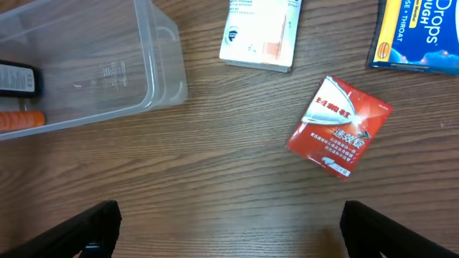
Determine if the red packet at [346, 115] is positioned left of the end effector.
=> No.
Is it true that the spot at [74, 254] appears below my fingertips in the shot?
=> Yes.
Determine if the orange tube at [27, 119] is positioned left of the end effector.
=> Yes.
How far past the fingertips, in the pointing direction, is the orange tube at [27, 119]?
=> 9.8 in.
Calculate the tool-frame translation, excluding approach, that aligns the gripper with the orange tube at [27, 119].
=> Left by 12.0 in, down by 2.4 in.
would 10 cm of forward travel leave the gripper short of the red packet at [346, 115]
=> Yes.
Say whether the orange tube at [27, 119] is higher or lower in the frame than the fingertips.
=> Higher.
